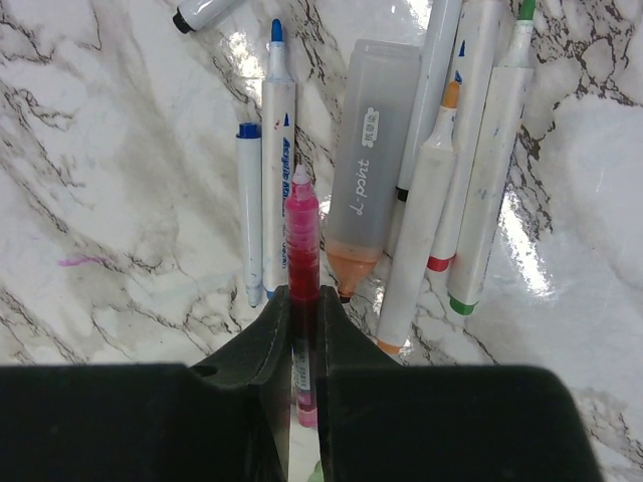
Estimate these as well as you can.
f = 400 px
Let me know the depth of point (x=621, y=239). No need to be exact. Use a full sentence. In this image, the depth of point (x=621, y=239) is roughly 0.14m.
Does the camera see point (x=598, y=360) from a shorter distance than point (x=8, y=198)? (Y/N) Y
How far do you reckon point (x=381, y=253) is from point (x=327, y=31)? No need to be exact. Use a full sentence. The estimated distance from point (x=327, y=31) to point (x=381, y=253) is 0.08m.
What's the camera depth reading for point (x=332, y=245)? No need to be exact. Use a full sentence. Looking through the camera, point (x=332, y=245) is about 0.16m away.
